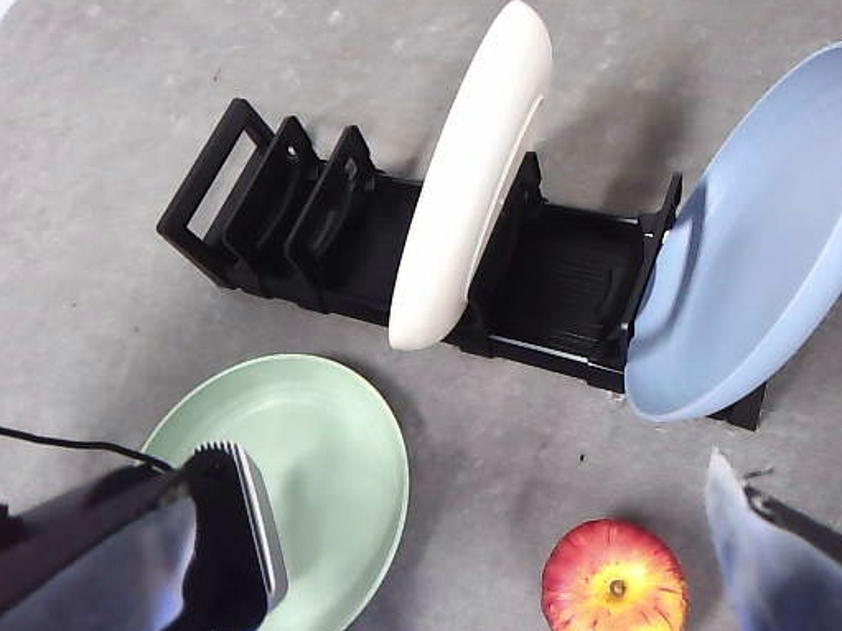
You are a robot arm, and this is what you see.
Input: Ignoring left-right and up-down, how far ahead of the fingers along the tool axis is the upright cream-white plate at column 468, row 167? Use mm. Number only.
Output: 212
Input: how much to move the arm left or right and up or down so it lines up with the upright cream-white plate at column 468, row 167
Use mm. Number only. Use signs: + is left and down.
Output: (-5, -29)
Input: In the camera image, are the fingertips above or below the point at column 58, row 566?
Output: above
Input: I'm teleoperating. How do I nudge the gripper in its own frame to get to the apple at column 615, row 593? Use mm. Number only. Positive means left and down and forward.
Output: (-74, 162, 168)
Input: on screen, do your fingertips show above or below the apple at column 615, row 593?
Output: above
